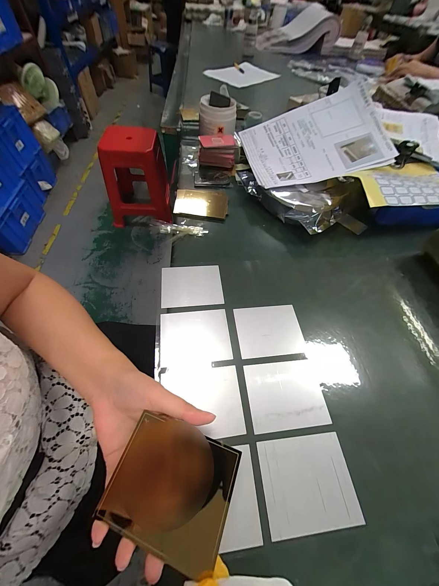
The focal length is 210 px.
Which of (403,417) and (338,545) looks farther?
(403,417)

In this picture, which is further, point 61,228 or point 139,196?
point 139,196

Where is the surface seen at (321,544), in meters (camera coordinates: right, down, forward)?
(0.100, 0.247, 0.210)

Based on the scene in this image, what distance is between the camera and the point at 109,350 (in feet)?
0.861

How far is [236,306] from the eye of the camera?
34.4 centimetres

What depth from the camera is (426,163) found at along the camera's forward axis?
0.511m

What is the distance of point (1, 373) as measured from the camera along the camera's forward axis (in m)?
0.197

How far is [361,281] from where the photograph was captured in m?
0.389

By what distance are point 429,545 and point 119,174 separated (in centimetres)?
178.1

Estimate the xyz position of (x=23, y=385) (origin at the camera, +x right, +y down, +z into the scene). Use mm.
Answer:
(-201, 95, 220)

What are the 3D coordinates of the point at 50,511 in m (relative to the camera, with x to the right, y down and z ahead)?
(-0.212, 0.273, 0.267)

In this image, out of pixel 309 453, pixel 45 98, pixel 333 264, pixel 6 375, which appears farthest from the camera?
pixel 45 98

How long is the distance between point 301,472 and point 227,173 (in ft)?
1.934

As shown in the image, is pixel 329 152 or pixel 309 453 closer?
pixel 309 453

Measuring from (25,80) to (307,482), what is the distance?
8.160 feet

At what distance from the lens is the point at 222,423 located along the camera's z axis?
0.257 m

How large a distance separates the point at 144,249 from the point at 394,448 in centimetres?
137.2

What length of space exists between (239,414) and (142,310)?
97.6 centimetres

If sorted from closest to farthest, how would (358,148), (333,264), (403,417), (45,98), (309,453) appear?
(309,453), (403,417), (333,264), (358,148), (45,98)

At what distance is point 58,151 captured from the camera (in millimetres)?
1674

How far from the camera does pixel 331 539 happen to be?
0.696ft

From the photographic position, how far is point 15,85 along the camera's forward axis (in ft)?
4.495

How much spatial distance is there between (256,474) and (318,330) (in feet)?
0.668
